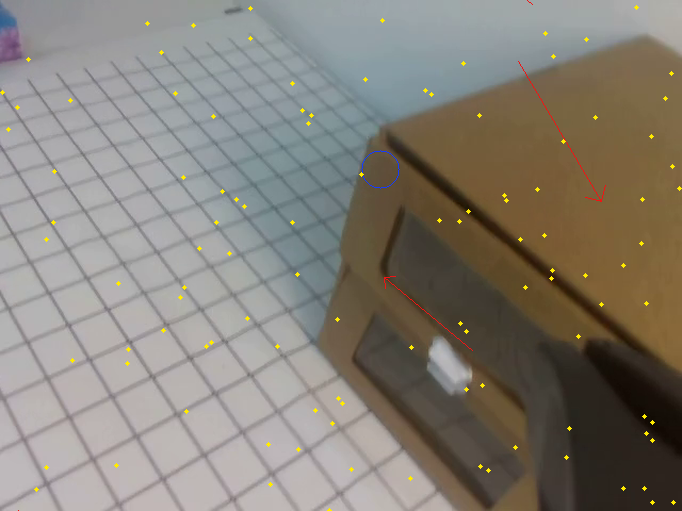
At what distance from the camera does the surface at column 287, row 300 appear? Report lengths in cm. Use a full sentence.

The camera is separated from the surface at column 287, row 300 by 65.0cm.

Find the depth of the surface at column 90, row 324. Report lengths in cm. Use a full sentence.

The range from the camera to the surface at column 90, row 324 is 59.9cm.

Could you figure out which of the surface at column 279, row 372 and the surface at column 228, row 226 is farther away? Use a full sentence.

Given the surface at column 279, row 372 and the surface at column 228, row 226, the farther one from the lens is the surface at column 228, row 226.

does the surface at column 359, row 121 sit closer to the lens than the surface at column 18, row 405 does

No.

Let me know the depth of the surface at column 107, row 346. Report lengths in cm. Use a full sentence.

Looking through the camera, the surface at column 107, row 346 is about 58.6cm away.

